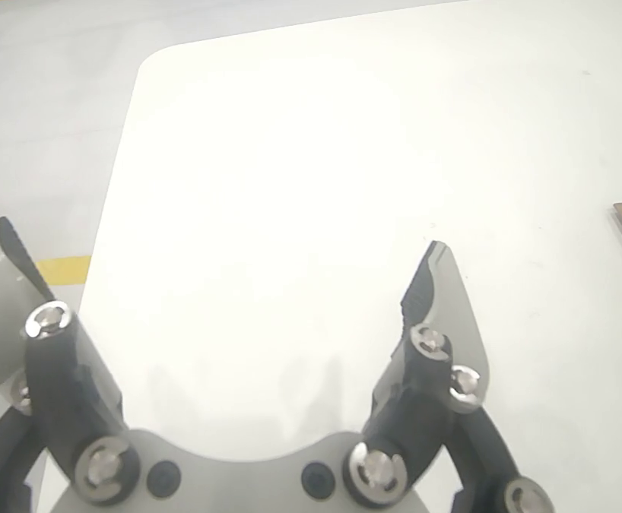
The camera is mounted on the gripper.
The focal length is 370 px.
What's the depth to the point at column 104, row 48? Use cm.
I'd say 178.7 cm.
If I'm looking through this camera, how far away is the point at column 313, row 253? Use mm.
Estimated at 315 mm.
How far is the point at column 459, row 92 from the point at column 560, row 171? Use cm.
It's about 13.6 cm.
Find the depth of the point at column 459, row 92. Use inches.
About 16.5 in from the camera.
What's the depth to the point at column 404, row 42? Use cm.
I'd estimate 47.1 cm.
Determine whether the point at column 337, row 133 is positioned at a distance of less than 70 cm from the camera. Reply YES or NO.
YES
